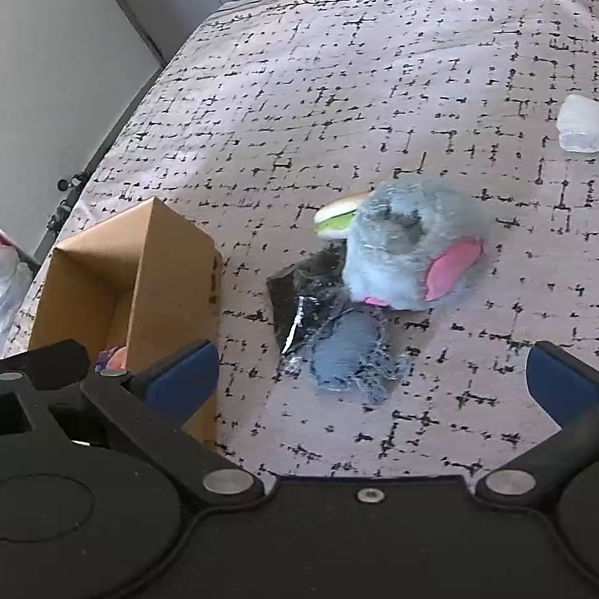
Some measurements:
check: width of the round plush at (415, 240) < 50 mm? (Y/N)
N.

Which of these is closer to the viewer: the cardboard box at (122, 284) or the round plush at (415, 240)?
The round plush.

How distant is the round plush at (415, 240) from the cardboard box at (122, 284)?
0.320 m.

